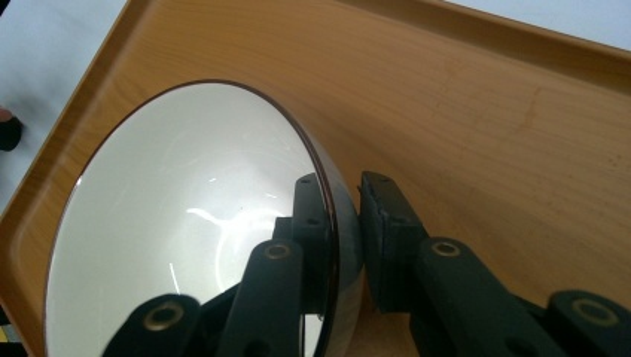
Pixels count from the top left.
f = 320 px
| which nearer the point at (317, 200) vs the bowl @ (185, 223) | the point at (317, 200) |
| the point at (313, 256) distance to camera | 7.1 cm |
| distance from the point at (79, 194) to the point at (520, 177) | 15.4 cm |
